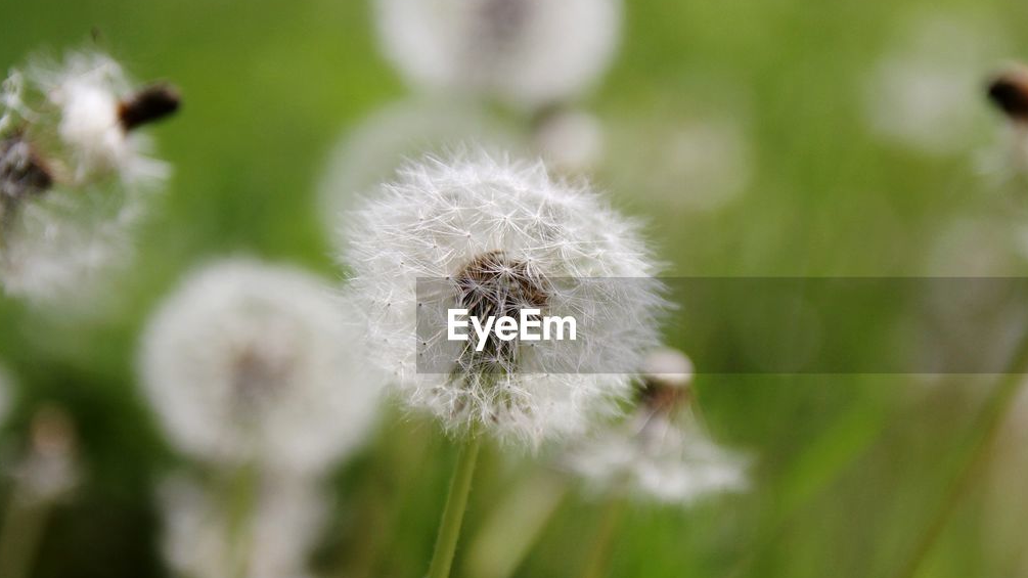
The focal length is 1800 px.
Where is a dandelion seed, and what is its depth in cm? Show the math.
Pixel: (503, 274)
Endpoints: (359, 214), (634, 368)
Size in pixels = √((634 − 359)² + (368 − 214)²) = 315 px
Real size ≈ 3.8 cm
Distance = focal length × real size / size in pixels = 1800 × 3.8 / 315 = 21.7 cm
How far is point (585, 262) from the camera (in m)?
0.221
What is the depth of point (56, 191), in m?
0.234
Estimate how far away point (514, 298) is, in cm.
21.2
